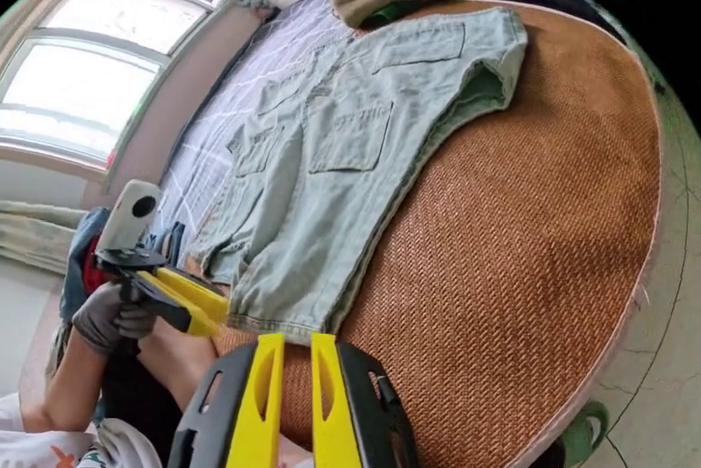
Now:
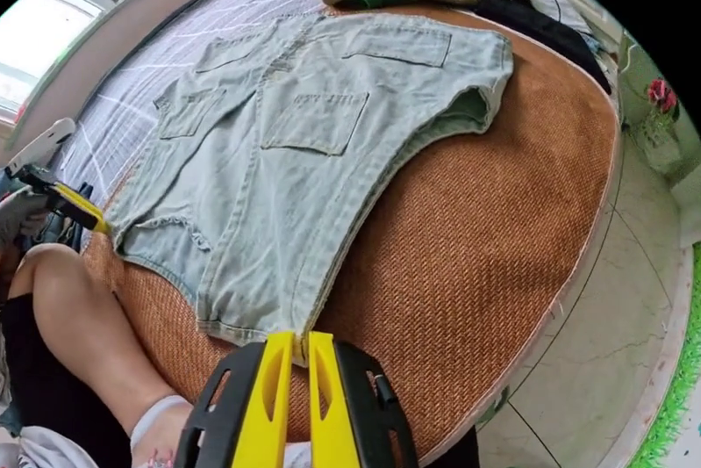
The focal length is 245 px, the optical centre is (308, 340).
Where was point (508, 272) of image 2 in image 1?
[575, 255]
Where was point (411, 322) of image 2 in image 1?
[463, 325]
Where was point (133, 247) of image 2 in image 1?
[219, 269]
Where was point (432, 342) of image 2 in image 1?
[490, 348]
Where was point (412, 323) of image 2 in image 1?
[464, 326]
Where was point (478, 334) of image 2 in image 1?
[546, 334]
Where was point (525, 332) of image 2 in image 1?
[605, 329]
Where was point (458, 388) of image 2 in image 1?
[523, 405]
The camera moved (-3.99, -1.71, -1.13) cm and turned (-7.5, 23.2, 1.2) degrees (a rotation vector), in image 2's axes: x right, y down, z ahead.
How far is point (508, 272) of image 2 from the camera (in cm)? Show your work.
Same point in image 1: (575, 255)
Lens distortion: too large to triangulate
Estimated depth ≈ 15.0 cm
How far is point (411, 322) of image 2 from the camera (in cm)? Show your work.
Same point in image 1: (463, 325)
Lens distortion: too large to triangulate
Estimated depth ≈ 16.8 cm
